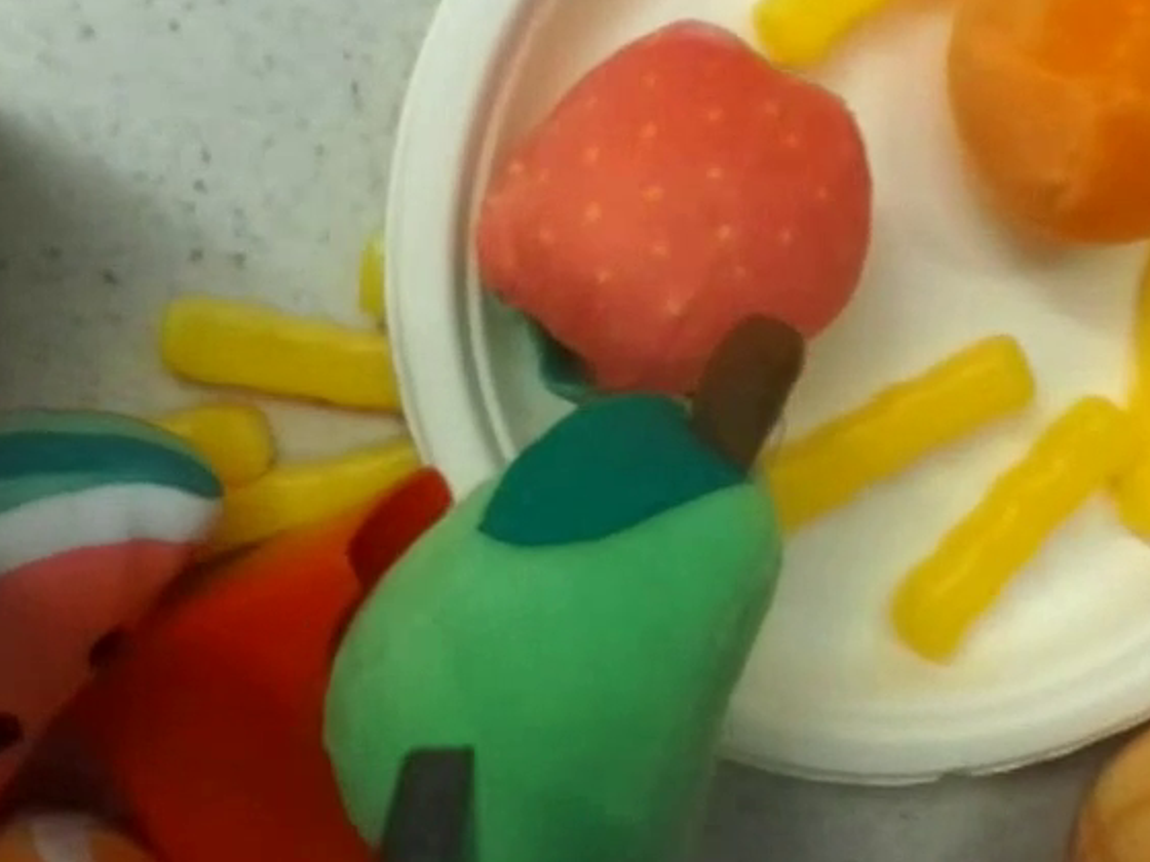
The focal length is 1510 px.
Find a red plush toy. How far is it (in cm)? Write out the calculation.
Location: (676, 212)
Opposite edges: (564, 354), (805, 82)
Apparent size = √((805 - 564)² + (354 - 82)²) = 363 px
Physical size ≈ 4.9 cm
Depth = focal length · physical size / apparent size = 1510 · 4.9 / 363 = 20.4 cm
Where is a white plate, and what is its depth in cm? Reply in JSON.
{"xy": [902, 746], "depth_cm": 26.2}
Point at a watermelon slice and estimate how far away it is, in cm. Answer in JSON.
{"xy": [19, 594], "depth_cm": 20.0}
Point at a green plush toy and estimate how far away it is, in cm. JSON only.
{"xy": [573, 635], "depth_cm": 18.6}
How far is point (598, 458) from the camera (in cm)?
19.1
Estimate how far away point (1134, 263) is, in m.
0.25
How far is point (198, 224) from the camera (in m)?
0.24
